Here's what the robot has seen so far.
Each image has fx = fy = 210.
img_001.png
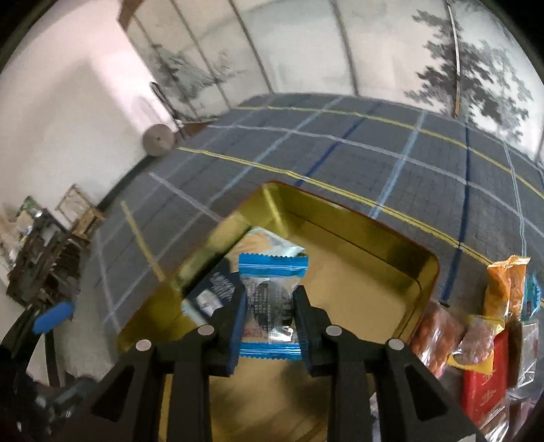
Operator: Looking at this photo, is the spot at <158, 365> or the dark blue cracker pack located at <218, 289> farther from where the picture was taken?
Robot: dark blue cracker pack located at <218, 289>
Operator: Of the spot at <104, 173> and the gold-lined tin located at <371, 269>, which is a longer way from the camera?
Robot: spot at <104, 173>
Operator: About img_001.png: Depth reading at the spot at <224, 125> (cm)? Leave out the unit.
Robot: 50.5
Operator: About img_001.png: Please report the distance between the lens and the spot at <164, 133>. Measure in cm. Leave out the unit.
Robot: 238.6
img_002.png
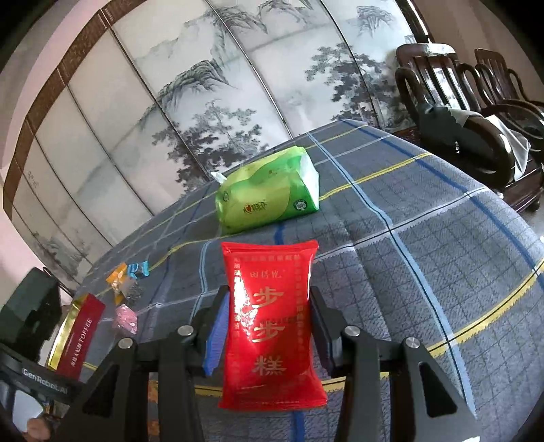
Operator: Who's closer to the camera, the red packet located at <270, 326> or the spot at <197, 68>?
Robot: red packet located at <270, 326>
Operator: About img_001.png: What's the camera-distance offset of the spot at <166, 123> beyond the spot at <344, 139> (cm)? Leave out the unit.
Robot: 210.9
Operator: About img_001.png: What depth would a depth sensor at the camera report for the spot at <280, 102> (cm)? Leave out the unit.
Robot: 48.9
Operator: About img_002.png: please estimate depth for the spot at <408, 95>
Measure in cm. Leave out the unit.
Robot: 75.0
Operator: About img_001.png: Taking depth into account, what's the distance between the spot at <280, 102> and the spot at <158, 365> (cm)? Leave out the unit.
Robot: 59.9
